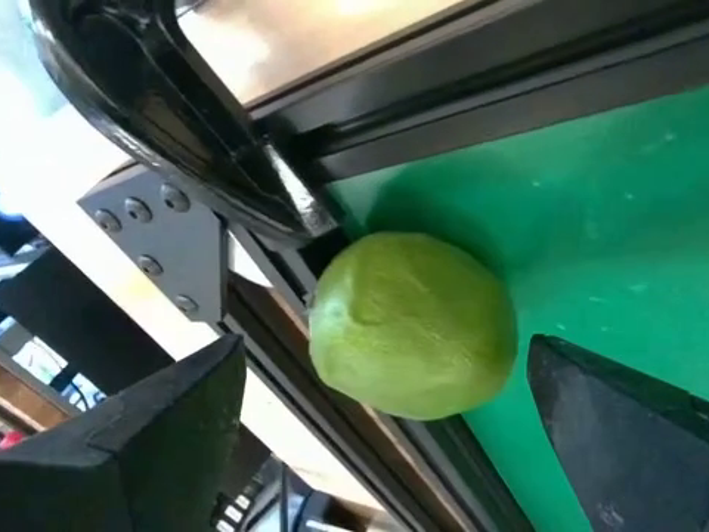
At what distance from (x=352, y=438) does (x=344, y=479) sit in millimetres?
120

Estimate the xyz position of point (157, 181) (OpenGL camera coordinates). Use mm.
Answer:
(-54, 23, -129)

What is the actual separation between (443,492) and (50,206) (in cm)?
22.8

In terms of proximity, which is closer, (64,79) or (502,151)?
(64,79)

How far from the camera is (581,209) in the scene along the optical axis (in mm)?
109

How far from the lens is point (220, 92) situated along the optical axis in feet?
0.32

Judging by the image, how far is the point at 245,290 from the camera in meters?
0.18

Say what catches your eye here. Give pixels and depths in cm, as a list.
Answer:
- small round yellow-green fruit (414, 325): 10.3 cm
- dark table-edge rail (371, 142): 9.5 cm

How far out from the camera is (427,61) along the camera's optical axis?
0.08 meters

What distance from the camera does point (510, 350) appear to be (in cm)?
11.2

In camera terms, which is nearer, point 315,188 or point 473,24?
point 473,24

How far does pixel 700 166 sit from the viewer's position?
0.09 meters

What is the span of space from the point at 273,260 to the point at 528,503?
17.5 cm

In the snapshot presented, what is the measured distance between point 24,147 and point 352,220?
0.510 feet

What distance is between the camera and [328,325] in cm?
11.0

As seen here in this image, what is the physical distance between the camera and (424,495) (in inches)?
10.44

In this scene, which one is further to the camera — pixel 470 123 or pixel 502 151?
pixel 502 151

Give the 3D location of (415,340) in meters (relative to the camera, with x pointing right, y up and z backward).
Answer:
(0.013, -0.016, -0.103)
